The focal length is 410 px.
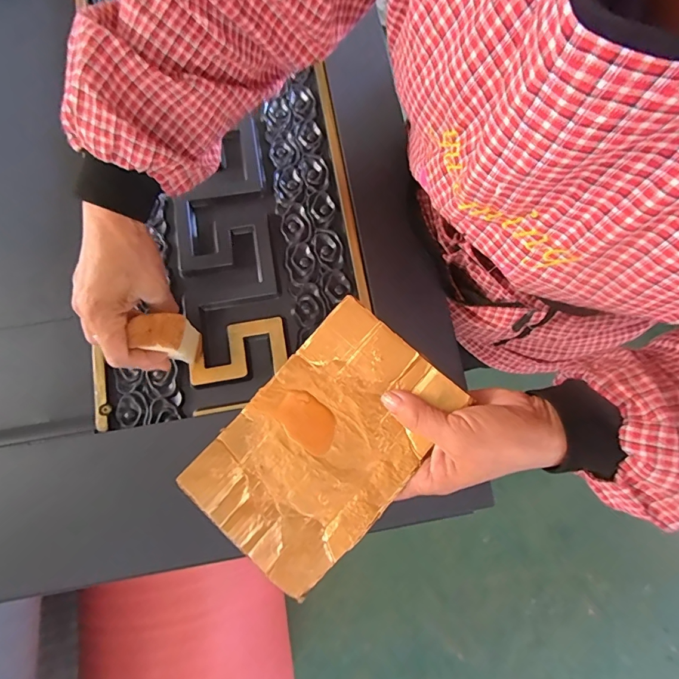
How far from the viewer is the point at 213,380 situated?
1.277ft

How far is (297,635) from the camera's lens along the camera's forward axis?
1.068 meters

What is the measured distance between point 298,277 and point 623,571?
123.1 cm

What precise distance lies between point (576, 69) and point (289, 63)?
23.7cm

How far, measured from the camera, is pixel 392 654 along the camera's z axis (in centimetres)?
109.7

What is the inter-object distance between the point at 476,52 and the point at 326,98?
26.9 centimetres

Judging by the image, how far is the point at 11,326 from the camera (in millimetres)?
411

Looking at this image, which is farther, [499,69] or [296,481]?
[296,481]

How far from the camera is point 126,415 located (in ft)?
1.260

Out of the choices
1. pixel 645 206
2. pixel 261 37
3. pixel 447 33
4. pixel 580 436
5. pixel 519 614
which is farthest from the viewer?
pixel 519 614

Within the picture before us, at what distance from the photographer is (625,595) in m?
1.059

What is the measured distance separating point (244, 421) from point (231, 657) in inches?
31.12

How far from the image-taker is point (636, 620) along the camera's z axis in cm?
102.4

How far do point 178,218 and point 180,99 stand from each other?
0.161 metres

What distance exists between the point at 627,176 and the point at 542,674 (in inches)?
51.03

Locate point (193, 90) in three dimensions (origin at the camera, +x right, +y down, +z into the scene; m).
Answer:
(-0.098, -0.167, 0.278)

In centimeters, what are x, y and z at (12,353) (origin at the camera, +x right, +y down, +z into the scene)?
(-32.5, 1.4, 41.1)

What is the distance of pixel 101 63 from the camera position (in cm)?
25.6

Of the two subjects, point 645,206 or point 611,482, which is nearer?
point 645,206

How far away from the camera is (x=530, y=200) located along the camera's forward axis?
0.710 feet

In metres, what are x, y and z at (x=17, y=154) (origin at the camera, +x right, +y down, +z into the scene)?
(-0.382, -0.220, 0.490)

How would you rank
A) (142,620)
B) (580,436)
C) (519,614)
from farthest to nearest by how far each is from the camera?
(519,614)
(142,620)
(580,436)
